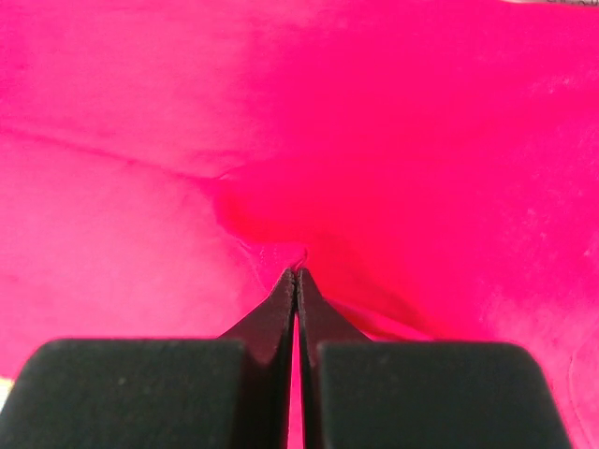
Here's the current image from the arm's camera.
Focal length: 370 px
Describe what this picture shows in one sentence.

A black gripper with its pointed tips close together is over a wrinkled, bright pinkish-red piece of fabric that fills most of the view.

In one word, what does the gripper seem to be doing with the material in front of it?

Grasping

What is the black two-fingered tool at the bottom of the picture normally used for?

It is used for gripping and picking things up.

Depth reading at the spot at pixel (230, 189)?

211 mm

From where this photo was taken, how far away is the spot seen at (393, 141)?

181 mm

